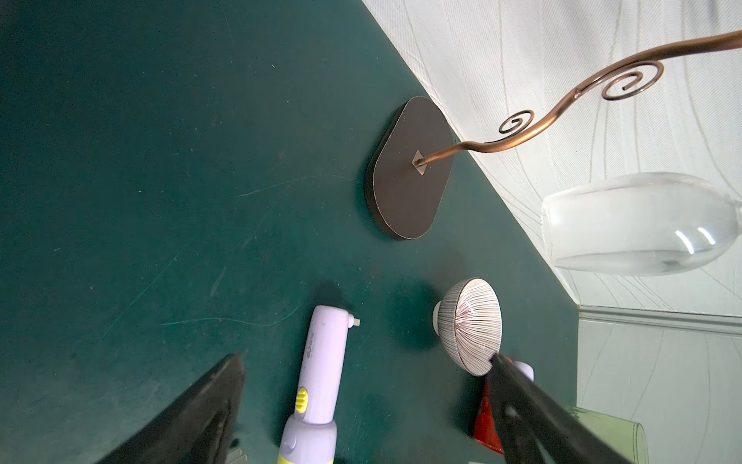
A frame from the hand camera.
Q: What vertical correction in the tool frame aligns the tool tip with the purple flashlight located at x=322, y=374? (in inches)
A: It's 4.7 in down in the gripper's frame.
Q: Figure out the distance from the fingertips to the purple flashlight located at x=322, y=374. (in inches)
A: I'd put it at 5.9 in.
